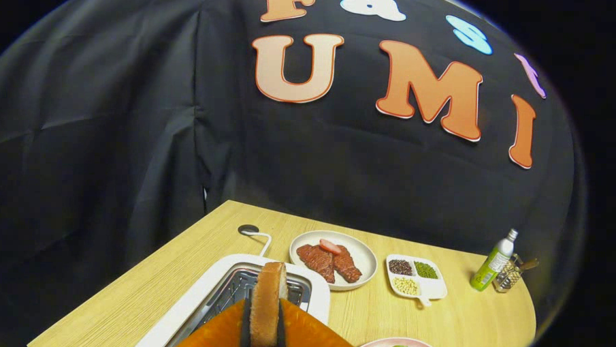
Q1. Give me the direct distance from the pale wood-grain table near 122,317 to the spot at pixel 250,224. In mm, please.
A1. 436 millimeters.

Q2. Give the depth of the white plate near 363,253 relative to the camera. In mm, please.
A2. 512 millimeters.

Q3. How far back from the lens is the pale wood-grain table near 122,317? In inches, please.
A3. 7.4 inches.

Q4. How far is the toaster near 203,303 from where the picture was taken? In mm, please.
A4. 141 millimeters.

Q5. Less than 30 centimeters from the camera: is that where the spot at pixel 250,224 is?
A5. No.

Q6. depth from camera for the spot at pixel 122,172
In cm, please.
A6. 55.1 centimeters.

